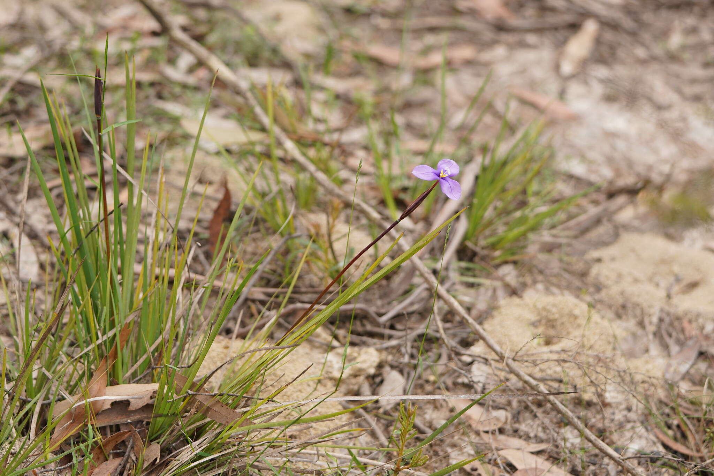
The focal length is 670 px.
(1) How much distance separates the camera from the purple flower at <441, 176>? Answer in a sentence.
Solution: From the lens, the purple flower at <441, 176> is about 47.5 centimetres away.
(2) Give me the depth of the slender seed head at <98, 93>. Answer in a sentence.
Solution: From the viewpoint of this photo, the slender seed head at <98, 93> is 44.8 centimetres away.
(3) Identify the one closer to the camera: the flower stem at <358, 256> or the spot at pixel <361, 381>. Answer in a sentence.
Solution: Looking at the flower stem at <358, 256> and the spot at pixel <361, 381>, the camera sits closer to the flower stem at <358, 256>.
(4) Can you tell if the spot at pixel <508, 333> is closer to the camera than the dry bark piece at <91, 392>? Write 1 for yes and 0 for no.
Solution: 0
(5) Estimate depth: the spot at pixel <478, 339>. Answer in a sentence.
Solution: In camera coordinates, the spot at pixel <478, 339> has a depth of 70.6 centimetres.
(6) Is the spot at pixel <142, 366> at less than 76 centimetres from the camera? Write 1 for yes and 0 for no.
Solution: 1
